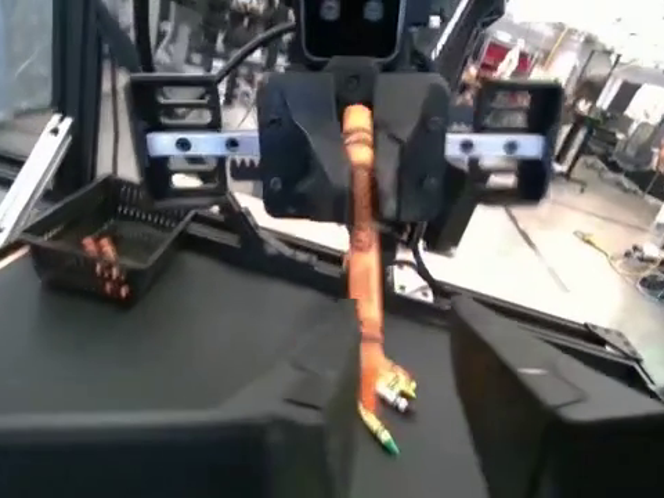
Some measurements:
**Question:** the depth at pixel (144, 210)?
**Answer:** 53.0 cm

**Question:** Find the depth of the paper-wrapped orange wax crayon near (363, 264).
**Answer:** 12.5 cm

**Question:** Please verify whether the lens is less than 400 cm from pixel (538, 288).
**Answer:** yes

